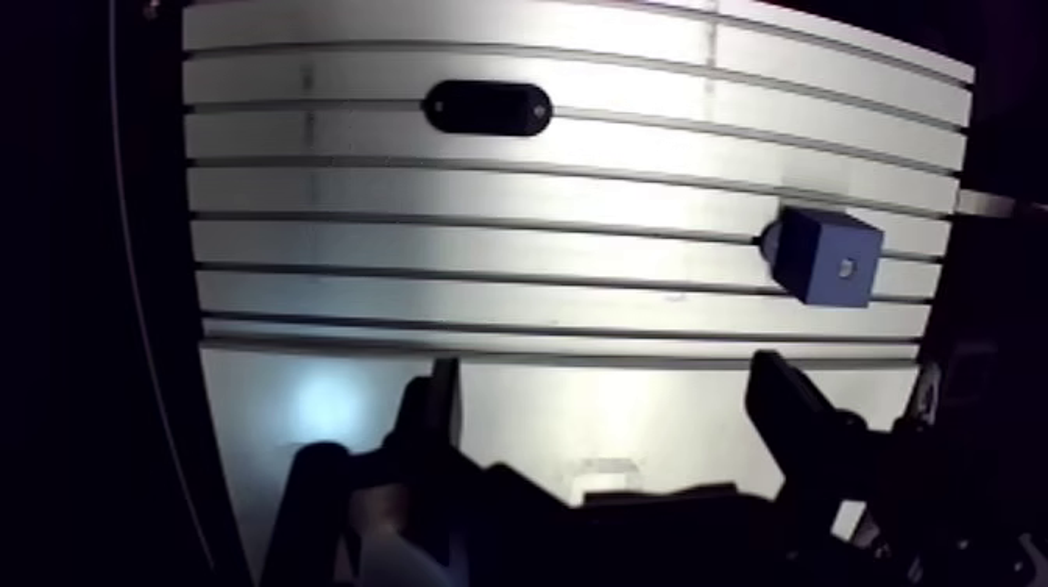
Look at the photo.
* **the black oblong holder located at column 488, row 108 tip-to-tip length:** 11 centimetres
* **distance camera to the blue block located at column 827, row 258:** 47 centimetres
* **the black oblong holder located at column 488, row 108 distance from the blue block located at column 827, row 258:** 32 centimetres
